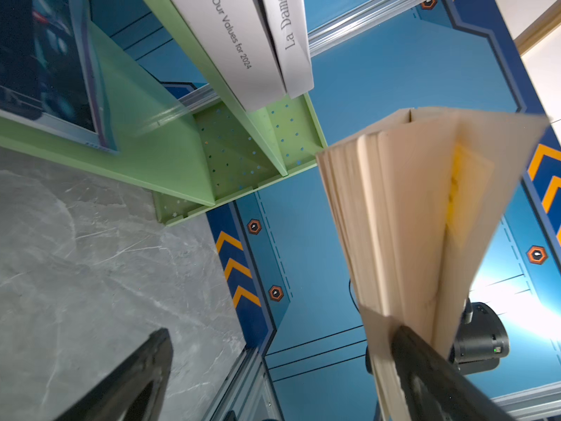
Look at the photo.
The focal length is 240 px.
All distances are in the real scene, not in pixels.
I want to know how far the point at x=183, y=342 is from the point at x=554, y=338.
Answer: 87.5 centimeters
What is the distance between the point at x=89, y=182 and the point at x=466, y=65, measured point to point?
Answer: 90.1 centimeters
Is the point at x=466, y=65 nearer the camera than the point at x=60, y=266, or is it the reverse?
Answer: the point at x=60, y=266
